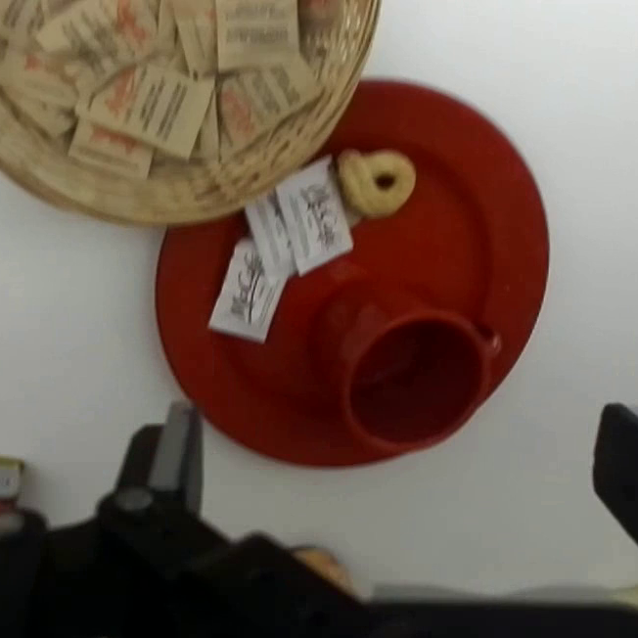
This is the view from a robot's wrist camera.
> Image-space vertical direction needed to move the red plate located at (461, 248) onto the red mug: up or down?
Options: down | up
down
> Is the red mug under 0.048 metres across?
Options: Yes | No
No
